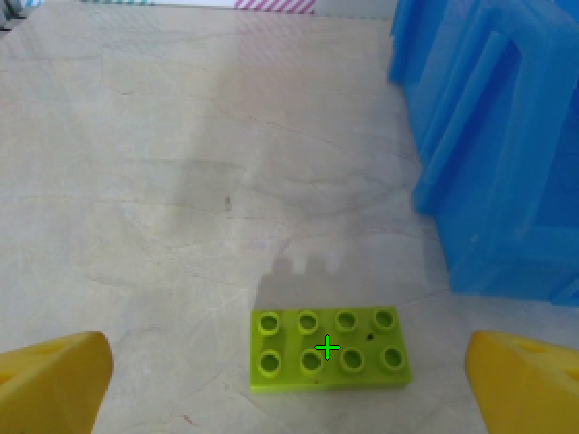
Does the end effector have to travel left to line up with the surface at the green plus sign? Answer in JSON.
{"estimate": false}
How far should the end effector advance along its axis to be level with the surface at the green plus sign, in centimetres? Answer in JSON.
{"estimate_cm": 3.7}
